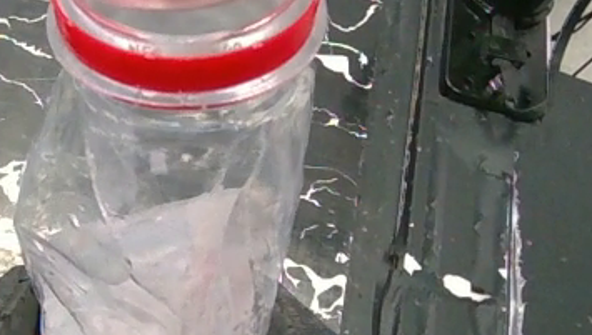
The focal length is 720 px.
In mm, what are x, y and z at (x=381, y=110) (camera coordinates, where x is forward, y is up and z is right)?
(479, 36, 51)

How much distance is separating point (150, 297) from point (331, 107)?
369 mm

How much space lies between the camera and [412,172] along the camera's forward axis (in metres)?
0.461

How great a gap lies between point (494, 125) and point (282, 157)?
429 millimetres

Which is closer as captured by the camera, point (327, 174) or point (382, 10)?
point (327, 174)

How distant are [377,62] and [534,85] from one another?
0.344 ft

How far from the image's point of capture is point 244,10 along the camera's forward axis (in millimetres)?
71

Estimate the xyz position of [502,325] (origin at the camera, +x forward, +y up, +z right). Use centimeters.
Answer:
(42.5, -8.8, 11.2)

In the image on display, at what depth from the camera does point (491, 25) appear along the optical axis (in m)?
0.530

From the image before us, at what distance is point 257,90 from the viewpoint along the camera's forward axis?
0.253 feet

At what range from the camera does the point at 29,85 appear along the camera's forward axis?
40.1 centimetres

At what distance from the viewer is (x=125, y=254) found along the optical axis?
3.79 inches

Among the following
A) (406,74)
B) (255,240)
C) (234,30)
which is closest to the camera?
(234,30)

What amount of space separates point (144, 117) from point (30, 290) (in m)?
0.061

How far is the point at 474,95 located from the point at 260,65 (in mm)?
438

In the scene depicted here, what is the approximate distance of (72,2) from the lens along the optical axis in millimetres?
71

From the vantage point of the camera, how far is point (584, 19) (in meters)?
0.567

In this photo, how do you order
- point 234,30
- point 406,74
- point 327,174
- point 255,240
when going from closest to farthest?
point 234,30 → point 255,240 → point 327,174 → point 406,74

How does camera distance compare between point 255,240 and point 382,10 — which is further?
point 382,10

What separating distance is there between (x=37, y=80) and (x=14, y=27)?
0.137ft

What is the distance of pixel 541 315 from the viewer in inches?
17.11

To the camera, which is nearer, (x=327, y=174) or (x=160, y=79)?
(x=160, y=79)

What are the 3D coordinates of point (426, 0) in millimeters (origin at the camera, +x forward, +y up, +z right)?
(540, 117, 88)
